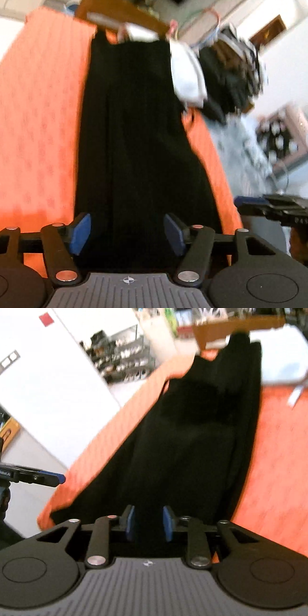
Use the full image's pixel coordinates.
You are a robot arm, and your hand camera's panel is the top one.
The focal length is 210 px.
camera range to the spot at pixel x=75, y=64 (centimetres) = 38.3
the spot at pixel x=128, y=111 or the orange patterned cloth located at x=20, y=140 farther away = spot at pixel x=128, y=111
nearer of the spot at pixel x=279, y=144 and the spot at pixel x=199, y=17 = spot at pixel x=279, y=144
